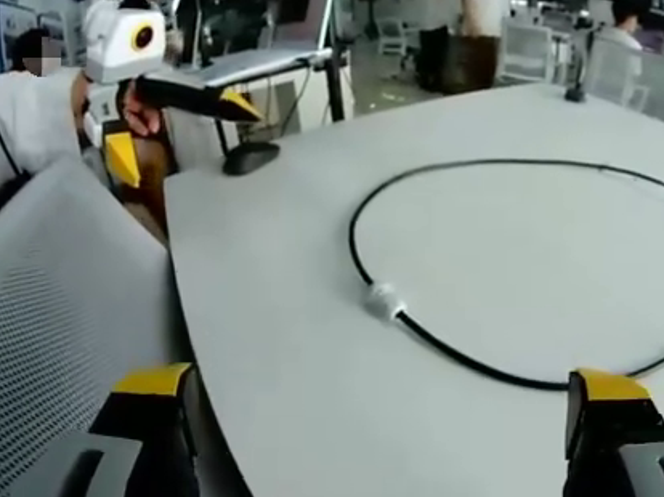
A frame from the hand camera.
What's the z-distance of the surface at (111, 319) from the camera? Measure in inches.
9.1 inches.
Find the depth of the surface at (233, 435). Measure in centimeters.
19.4 centimeters.
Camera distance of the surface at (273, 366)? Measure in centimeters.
23.7 centimeters.
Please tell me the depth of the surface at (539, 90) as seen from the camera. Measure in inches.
31.6 inches.
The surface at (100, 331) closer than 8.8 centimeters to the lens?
Nope.
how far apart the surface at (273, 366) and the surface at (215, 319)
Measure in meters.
0.074 meters.
